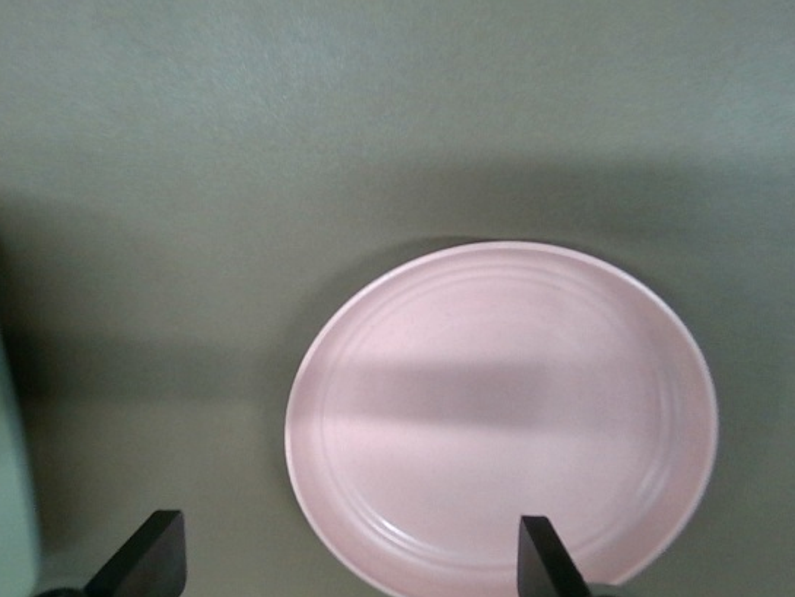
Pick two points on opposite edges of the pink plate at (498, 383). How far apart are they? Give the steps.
True size ≈ 19.9 cm
Opposite edges: (297, 492), (703, 360)
Apparent size = √((703 − 297)² + (492 − 360)²) = 427 px
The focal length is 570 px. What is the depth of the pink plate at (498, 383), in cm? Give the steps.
Depth = focal length × true size ÷ apparent size = 570 × 19.9 ÷ 427 = 26.6 cm
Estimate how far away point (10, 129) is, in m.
0.249
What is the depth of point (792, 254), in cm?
25.2
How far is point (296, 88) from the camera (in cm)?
23.9
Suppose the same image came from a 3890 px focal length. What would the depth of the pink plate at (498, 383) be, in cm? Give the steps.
Depth = focal length × true size ÷ apparent size = 3890 × 19.9 ÷ 427 = 181.3 cm
